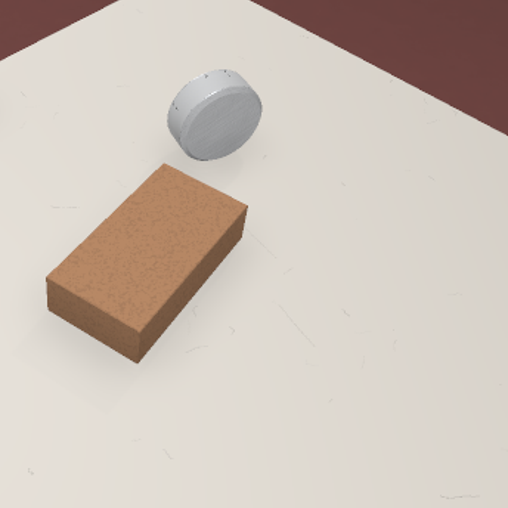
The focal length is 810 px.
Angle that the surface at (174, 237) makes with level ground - 0 degrees
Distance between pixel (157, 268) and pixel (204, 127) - 6.5 in
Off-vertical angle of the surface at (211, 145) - 0 degrees
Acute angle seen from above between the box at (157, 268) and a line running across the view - 61 degrees
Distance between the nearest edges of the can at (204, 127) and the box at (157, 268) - 1.5 in
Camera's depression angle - 48 degrees
